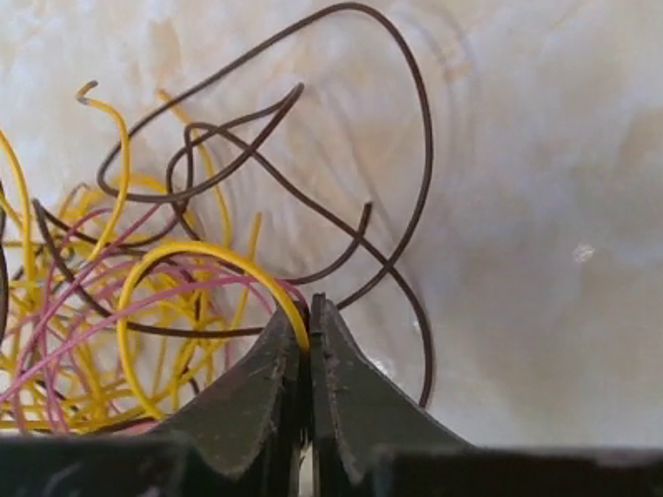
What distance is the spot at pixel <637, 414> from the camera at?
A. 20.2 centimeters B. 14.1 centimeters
B

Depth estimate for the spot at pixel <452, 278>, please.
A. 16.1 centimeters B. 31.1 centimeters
A

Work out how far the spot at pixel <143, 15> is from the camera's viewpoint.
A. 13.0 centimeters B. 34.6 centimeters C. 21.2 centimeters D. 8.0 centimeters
C

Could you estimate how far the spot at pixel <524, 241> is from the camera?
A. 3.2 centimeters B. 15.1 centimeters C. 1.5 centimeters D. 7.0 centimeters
B

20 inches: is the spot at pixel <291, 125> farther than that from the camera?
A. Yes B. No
B

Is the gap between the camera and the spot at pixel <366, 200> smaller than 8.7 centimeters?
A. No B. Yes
A

